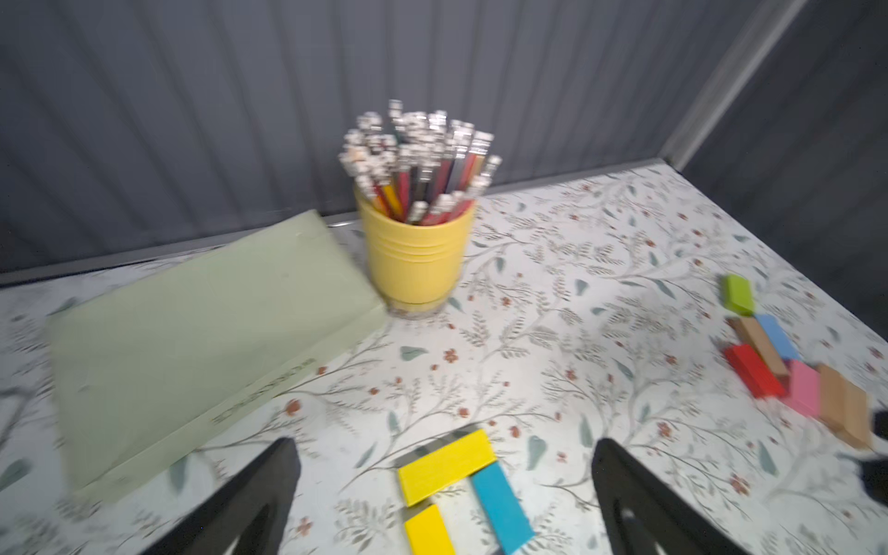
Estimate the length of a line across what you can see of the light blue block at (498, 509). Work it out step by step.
Actual size ≈ 2.9 cm
Edge pixels: (487, 515), (517, 501)
Size in the image = sqrt((517 - 487)^2 + (515 - 501)^2) = 33 px
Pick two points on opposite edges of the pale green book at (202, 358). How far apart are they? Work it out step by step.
Actual size ≈ 17.7 cm
Edge pixels: (149, 276), (241, 417)
Size in the image = sqrt((241 - 149)^2 + (417 - 276)^2) = 168 px
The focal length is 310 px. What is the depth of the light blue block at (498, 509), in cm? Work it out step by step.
Depth = focal length * actual size / size in the image = 310 * 2.9 / 33 = 27.2 cm
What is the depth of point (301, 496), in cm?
27.3
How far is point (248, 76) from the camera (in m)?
0.34
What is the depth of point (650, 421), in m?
0.34
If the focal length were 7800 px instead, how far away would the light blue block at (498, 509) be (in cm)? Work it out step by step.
Depth = focal length * actual size / size in the image = 7800 * 2.9 / 33 = 685.5 cm
